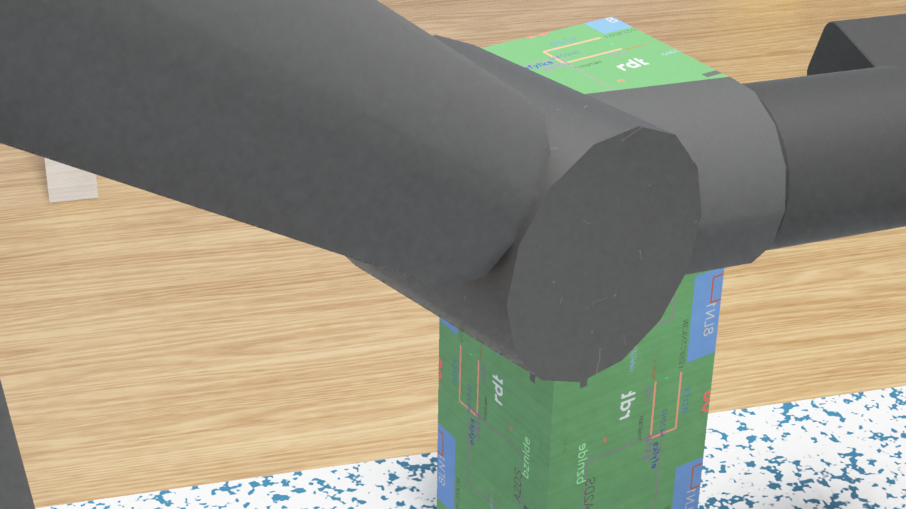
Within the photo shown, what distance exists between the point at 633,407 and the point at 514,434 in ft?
0.14

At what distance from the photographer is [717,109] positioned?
0.45m

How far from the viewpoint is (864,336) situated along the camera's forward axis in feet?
8.00

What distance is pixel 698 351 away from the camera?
580mm

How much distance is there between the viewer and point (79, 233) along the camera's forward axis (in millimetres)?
2667

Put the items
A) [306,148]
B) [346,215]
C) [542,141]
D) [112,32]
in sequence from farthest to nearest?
1. [542,141]
2. [346,215]
3. [306,148]
4. [112,32]

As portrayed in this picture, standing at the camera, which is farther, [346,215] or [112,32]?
[346,215]

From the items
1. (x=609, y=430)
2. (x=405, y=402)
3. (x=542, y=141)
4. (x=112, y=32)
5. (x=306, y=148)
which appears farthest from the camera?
(x=405, y=402)

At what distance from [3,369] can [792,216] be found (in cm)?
201.1

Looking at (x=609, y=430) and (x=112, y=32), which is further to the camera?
(x=609, y=430)

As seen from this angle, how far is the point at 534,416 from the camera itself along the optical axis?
56.1 cm

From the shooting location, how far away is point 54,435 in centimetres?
219.7

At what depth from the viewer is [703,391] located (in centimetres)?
59.1

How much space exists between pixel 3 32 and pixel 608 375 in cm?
35.5

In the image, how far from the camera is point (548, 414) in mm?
553

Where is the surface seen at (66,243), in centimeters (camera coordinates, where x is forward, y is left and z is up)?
(263.9, 60.4, 1.7)

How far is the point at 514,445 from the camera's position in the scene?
1.897ft

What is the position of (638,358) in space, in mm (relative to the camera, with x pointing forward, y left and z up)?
(563, -62, -35)

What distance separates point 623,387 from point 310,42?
0.30 meters

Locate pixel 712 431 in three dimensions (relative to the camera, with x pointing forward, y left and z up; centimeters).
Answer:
(71.8, -11.0, -7.5)

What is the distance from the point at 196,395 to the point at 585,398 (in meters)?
1.77

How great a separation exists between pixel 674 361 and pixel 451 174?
24.2 cm

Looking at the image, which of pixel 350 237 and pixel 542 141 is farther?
pixel 542 141
